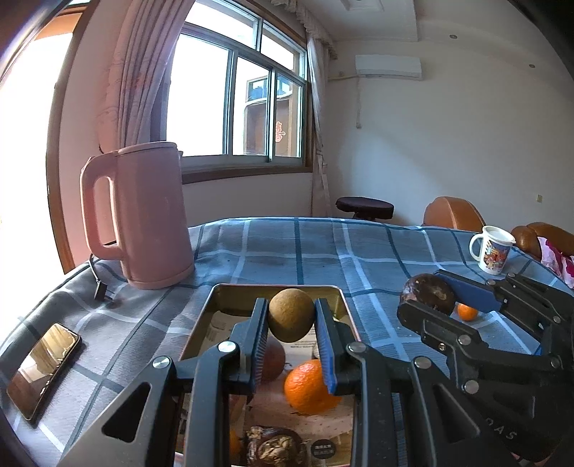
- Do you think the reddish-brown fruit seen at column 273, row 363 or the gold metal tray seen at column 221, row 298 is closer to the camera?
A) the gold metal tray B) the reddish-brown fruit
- B
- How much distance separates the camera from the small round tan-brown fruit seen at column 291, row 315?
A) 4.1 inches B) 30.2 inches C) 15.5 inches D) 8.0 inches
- A
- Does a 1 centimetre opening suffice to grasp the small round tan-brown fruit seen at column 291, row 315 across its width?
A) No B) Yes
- A
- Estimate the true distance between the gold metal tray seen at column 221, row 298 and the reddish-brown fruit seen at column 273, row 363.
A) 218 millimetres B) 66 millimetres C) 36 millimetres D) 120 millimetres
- D
